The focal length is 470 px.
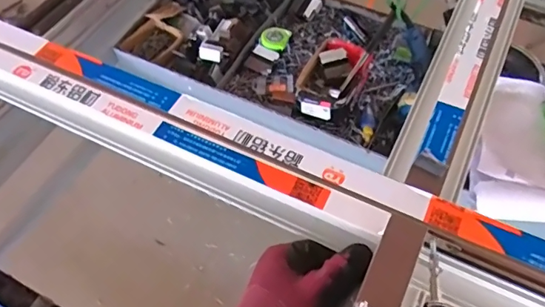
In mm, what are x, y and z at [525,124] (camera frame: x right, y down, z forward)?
(496, -56, 915)

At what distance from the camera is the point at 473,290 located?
365 millimetres

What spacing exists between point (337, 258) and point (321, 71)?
705 mm

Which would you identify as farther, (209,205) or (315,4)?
(209,205)

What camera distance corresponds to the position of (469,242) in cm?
33.7

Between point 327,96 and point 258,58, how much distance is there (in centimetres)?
23.8

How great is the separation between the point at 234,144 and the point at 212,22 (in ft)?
2.920

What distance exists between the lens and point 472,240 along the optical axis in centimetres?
33.6

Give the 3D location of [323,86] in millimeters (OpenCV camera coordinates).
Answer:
(112, -148, 1029)

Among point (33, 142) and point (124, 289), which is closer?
point (33, 142)

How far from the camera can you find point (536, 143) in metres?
0.904

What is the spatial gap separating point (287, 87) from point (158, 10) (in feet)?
1.523

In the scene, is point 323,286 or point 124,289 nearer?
point 323,286

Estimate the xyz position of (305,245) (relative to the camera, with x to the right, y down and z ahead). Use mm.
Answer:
(28, 78, 394)

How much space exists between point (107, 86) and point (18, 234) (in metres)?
0.870

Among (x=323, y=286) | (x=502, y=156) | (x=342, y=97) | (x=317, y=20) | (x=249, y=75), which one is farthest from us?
(x=317, y=20)

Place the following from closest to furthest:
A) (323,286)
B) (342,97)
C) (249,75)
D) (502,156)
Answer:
(323,286), (502,156), (342,97), (249,75)

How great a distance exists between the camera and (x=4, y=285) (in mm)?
893

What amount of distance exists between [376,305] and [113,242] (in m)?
1.230

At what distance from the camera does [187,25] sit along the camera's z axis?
1.208 m

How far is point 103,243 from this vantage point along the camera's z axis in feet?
4.530

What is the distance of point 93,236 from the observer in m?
1.363

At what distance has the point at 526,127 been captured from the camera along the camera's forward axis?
3.001 ft
